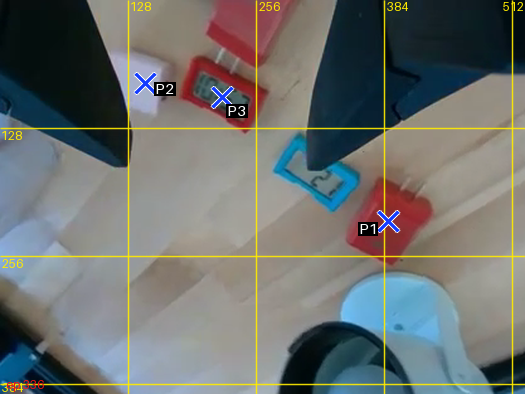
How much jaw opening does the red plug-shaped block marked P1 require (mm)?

46

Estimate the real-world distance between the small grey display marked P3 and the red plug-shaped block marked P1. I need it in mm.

162

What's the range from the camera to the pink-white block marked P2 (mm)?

318

